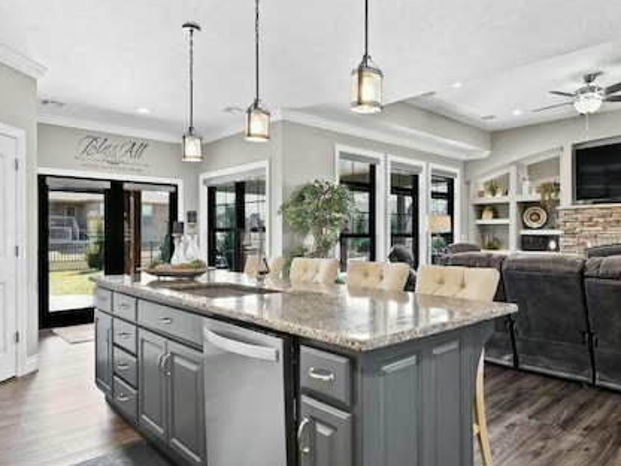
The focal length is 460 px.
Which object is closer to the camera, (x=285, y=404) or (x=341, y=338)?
(x=341, y=338)

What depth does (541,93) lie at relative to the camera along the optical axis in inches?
230

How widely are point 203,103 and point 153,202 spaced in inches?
85.4

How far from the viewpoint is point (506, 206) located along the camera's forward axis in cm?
834

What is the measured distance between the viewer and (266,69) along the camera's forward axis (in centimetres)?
436

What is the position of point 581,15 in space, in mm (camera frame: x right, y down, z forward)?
(1869, -1497, 3034)

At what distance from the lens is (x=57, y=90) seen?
16.7 ft

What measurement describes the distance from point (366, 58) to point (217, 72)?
2.61 metres

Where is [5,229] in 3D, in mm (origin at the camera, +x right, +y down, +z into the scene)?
(-2522, -32, 4090)

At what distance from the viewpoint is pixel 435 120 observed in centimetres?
696

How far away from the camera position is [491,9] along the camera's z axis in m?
3.02

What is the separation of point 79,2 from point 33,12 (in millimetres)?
416

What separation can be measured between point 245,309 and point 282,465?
1.87 feet

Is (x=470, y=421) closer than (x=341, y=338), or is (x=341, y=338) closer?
(x=341, y=338)

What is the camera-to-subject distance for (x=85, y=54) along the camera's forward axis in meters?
4.08

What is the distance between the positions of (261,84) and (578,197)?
5295mm

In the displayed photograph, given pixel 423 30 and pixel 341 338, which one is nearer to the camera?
pixel 341 338

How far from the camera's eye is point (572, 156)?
709cm

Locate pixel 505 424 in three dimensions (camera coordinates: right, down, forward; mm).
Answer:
(1216, 1193, 2792)

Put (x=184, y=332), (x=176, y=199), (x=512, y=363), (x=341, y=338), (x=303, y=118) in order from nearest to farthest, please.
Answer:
(x=341, y=338)
(x=184, y=332)
(x=512, y=363)
(x=303, y=118)
(x=176, y=199)

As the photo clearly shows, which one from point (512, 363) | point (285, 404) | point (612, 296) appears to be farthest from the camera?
point (512, 363)

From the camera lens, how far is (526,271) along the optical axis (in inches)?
133

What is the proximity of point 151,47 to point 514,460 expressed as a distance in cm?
391
